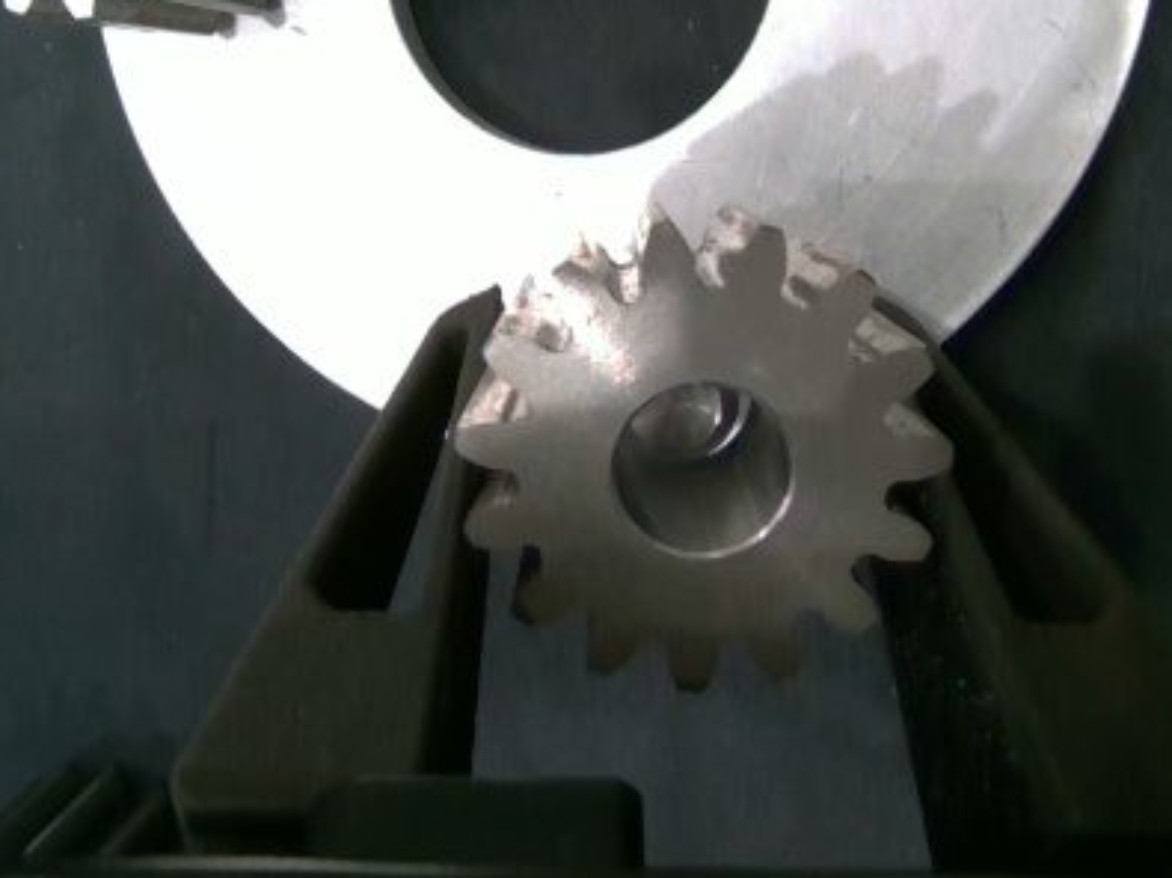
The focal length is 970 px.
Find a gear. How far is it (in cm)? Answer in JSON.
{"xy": [683, 484], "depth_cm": 9.4}
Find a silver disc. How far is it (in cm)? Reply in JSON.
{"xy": [900, 129], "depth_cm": 12.1}
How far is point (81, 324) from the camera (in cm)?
15.6
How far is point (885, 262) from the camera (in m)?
0.125
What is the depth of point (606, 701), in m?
0.155
